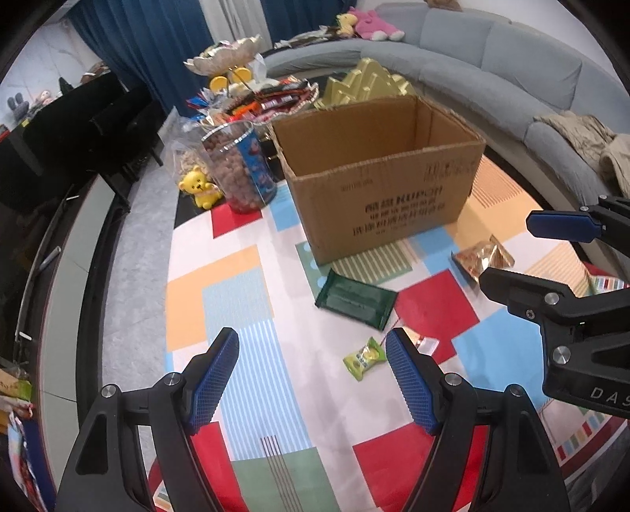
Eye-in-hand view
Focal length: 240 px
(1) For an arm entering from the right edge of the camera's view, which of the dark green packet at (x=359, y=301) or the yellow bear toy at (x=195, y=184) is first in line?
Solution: The dark green packet
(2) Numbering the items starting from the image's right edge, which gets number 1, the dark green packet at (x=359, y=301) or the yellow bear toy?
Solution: The dark green packet
